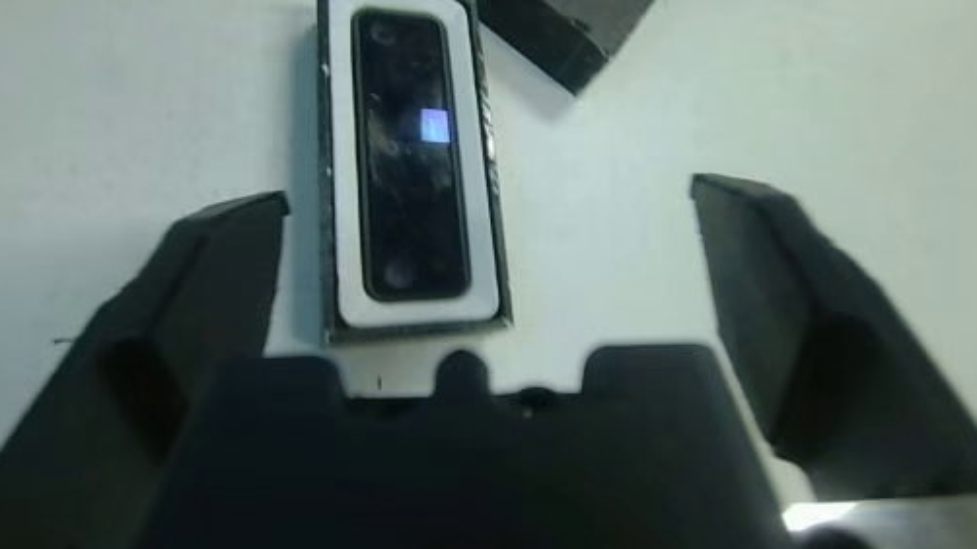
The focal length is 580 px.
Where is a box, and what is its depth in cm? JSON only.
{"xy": [405, 306], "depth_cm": 14.4}
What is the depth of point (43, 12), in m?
0.158
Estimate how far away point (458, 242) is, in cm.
15.4
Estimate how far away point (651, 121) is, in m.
0.213
